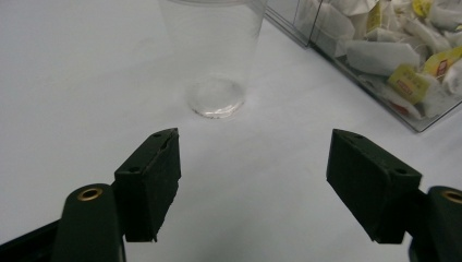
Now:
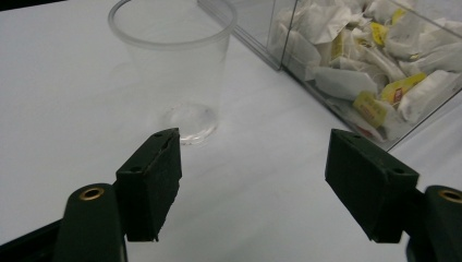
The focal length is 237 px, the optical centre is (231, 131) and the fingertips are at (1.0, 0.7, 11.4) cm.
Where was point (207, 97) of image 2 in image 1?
[235, 72]
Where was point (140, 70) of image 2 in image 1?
[172, 36]
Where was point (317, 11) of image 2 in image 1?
out of view
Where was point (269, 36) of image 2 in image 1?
[297, 11]
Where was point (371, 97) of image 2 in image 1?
[411, 70]
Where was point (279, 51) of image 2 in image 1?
[308, 27]
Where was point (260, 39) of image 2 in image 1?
[287, 16]
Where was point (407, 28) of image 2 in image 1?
out of view
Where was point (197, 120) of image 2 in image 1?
[224, 95]
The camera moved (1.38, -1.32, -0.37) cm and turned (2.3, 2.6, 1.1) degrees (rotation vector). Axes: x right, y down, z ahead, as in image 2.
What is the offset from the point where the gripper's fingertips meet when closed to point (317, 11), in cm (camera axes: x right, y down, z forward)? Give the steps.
Same point in image 1: out of view, so can't triangulate
Depth by eye ~ 22.0 cm
Right of the camera = (x - centre x) * depth / focal length = (317 - 231) * 22.0 / 237 = 8.0 cm
Down from the camera = (y - centre y) * depth / focal length = (11 - 131) * 22.0 / 237 = -11.1 cm
Offset = (right, down, depth) - fingertips = (8.0, -11.1, 22.0) - (1.0, 0.7, 11.4) = (7.0, -11.8, 10.6) cm
Between the fingers? no
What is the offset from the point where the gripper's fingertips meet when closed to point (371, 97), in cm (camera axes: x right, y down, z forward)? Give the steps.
Same point in image 1: (411, 70)
Lens distortion: small
With the camera's turn undone = (411, 70) rotated by (-2.3, -2.6, -1.1) degrees = (392, 79)
Disparity in x = 392 - 371 = 21 px
Pixels from centre = 392 - 231 = 161 px
Depth = (focal length * move right - pixels from centre * move ahead) / disparity = (237 * 1.38 - 161 * (-0.37)) / 21 = (327.06 - (-59.57)) / 21 = 386.63 / 21 = 18.4 cm
Right of the camera = (x - centre x) * depth / focal length = (371 - 231) * 18.4 / 237 = 10.9 cm
Down from the camera = (y - centre y) * depth / focal length = (97 - 131) * 18.4 / 237 = -2.6 cm
Offset = (right, down, depth) - fingertips = (10.9, -2.6, 18.4) - (1.0, 0.7, 11.4) = (9.9, -3.3, 7.0) cm
Between the fingers? no
